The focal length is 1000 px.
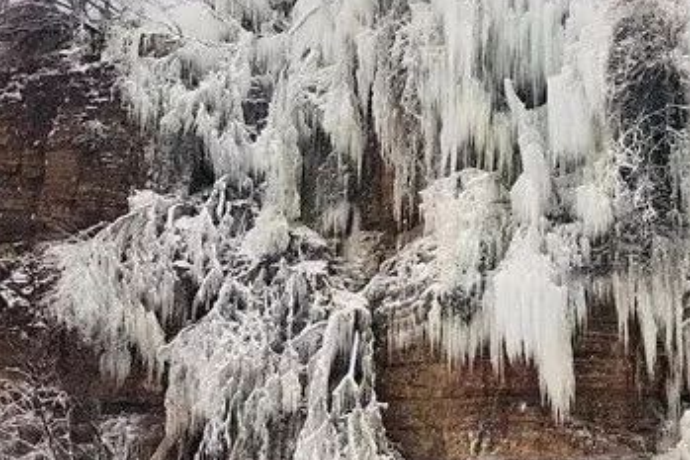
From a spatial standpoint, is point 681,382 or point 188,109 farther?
point 188,109

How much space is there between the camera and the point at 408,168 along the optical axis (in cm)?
1459

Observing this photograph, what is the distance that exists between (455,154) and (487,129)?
572mm

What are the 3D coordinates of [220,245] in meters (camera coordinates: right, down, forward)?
(-1.82, 0.24, 15.39)

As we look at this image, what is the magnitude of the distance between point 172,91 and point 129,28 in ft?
6.31

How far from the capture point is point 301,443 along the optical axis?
1336 cm

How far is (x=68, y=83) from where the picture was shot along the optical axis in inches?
701

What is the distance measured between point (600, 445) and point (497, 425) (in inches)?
53.8

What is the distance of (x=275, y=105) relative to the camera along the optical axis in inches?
619

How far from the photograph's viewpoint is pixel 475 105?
45.5 ft

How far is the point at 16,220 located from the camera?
688 inches

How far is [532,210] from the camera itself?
41.7 ft

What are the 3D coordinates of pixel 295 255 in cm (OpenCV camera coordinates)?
(-70, 38, 1495)

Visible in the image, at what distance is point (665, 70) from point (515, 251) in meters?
3.10

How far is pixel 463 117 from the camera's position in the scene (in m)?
13.9

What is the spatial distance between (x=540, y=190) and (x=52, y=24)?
394 inches

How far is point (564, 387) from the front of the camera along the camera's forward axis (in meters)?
12.2

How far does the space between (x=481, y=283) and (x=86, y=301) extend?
6.13 m

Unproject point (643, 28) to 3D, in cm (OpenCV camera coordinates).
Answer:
(393, -267, 1281)

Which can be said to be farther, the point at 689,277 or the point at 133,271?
the point at 133,271

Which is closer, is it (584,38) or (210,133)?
(584,38)
